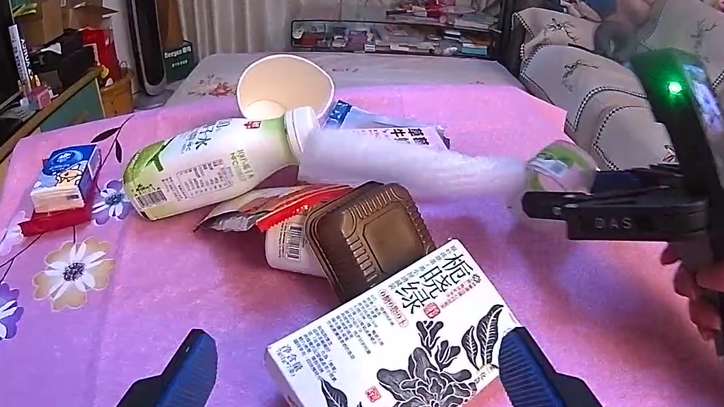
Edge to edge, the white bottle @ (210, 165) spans 5.4 cm.
